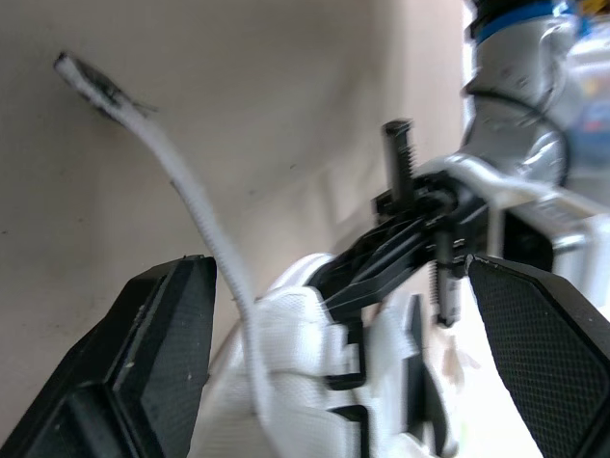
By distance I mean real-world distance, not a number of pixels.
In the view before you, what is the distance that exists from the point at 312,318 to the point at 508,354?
3.20 inches

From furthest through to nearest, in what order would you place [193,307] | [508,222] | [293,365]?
1. [508,222]
2. [293,365]
3. [193,307]

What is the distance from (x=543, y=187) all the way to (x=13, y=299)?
0.201 m

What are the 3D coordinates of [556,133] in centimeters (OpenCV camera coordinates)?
(14.6, -5.5, 21.5)

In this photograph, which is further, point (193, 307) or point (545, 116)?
point (545, 116)

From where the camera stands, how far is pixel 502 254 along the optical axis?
7.14 inches

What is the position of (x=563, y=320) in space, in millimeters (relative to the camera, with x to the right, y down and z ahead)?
(46, 16, 65)

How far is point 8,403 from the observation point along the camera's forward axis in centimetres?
8.6

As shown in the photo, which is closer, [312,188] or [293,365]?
[293,365]

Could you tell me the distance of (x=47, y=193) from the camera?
0.290 feet

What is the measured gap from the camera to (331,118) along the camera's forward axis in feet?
0.721

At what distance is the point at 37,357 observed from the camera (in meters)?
0.090

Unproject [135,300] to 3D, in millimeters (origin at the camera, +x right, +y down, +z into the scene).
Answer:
(-31, 13, 68)

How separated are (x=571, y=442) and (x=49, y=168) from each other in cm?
12.0

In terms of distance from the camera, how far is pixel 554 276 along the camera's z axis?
7.7cm

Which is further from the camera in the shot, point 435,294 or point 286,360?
point 435,294

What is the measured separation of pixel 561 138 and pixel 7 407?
271 mm

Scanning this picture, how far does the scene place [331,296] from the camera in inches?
6.32

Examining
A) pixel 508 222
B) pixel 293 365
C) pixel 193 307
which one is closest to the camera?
pixel 193 307

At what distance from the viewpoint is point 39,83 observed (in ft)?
0.278

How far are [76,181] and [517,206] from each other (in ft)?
0.563

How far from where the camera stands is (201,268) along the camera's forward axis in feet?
0.287

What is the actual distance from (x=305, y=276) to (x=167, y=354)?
123 millimetres
